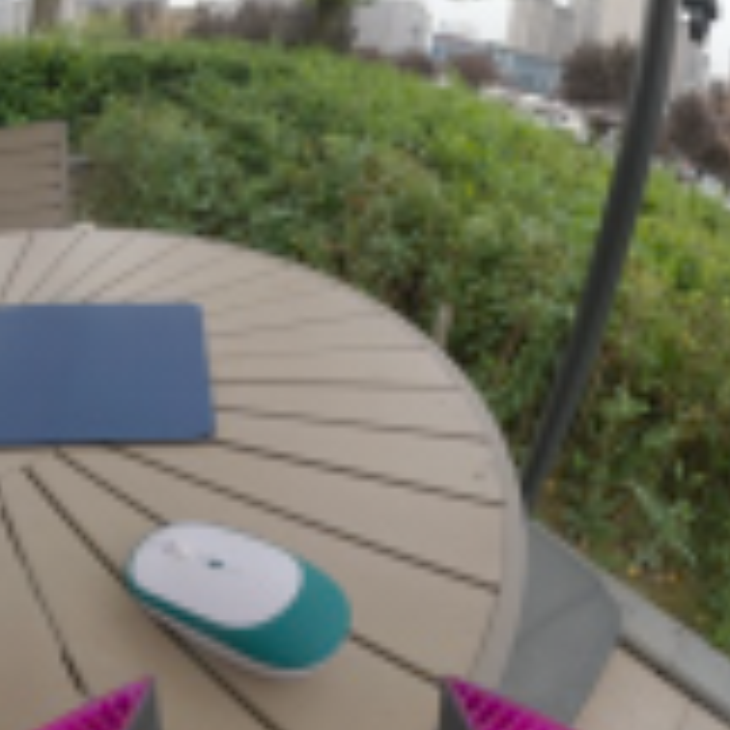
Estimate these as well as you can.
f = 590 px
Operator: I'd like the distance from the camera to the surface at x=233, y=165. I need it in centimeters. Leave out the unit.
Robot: 247.4
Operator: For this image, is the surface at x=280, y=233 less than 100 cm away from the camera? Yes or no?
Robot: No
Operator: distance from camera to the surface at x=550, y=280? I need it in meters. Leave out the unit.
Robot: 1.557
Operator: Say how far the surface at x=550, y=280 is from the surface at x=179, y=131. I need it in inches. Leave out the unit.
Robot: 70.9
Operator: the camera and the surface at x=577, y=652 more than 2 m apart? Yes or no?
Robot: No
